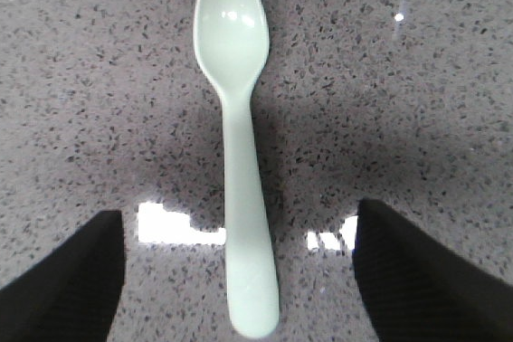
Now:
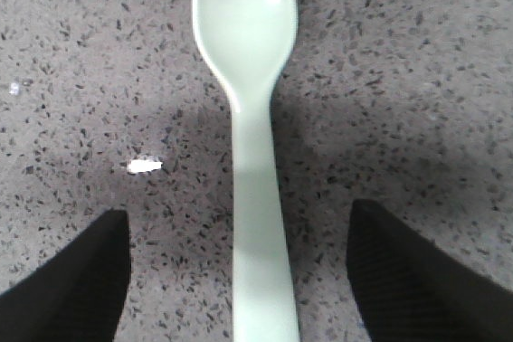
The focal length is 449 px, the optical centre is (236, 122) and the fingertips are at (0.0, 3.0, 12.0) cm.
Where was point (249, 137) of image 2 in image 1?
[235, 129]
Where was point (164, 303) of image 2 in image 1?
[172, 262]
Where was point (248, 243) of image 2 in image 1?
[236, 215]
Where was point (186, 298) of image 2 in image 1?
[190, 257]
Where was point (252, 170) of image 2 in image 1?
[238, 155]
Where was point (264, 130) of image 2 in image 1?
[247, 123]
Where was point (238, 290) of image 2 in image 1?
[229, 254]
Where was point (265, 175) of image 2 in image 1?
[248, 158]
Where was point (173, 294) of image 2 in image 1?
[179, 254]
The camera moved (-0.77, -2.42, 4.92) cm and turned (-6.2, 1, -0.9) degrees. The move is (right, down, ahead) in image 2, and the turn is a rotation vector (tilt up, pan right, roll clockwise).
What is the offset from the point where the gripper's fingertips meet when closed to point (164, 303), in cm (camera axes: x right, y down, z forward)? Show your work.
Match in image 1: (172, 262)
Lens distortion: small
Without the rotation = (172, 262) rotated by (6.2, -1, 0.9) degrees = (164, 209)
Disparity in y = 209 - 303 = -94 px
Pixels from centre = 209 - 122 = 87 px
Depth = (focal length × move down - pixels from centre × move ahead) / disparity = (449 × (-2.42) - 87 × 4.92) / (-94) = (-1086.58 - 428.04) / (-94) = -1514.62 / (-94) = 16.1 cm
Right of the camera = (x - centre x) × depth / focal length = (164 - 236) × 16.1 / 449 = -2.6 cm
Down from the camera = (y - centre y) × depth / focal length = (303 - 122) × 16.1 / 449 = 6.5 cm
Offset = (right, down, depth) - fingertips = (-2.6, 6.5, 16.1) - (0.0, 3.0, 12.0) = (-2.6, 3.5, 4.1) cm
Would the fingertips close on that exact spot? no
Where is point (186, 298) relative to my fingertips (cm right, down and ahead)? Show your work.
Match in image 1: (190, 257)
Lens distortion: small
Without the rotation = (190, 257) rotated by (6.2, -1, 0.9) degrees = (182, 205)
Disparity in y = 205 - 298 = -93 px
Pixels from centre = 205 - 122 = 83 px
Depth = (focal length × move down - pixels from centre × move ahead) / disparity = (449 × (-2.42) - 83 × 4.92) / (-93) = (-1086.58 - 408.36) / (-93) = -1494.94 / (-93) = 16.1 cm
Right of the camera = (x - centre x) × depth / focal length = (186 - 236) × 16.1 / 449 = -1.8 cm
Down from the camera = (y - centre y) × depth / focal length = (298 - 122) × 16.1 / 449 = 6.3 cm
Offset = (right, down, depth) - fingertips = (-1.8, 6.3, 16.1) - (0.0, 3.0, 12.0) = (-1.8, 3.3, 4.1) cm
Would the fingertips close on that exact spot? no
